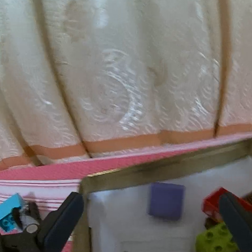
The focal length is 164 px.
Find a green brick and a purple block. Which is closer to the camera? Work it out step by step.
Green brick: pixel (215, 243), depth ≈ 11.7 cm
Purple block: pixel (167, 200), depth ≈ 18.0 cm
Compare the depths: 11.7 < 18.0
Closer: green brick
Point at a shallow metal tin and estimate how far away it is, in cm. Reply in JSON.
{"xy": [176, 158], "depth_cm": 22.5}
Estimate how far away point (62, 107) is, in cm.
25.4
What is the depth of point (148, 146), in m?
0.33
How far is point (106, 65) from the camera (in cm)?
22.3
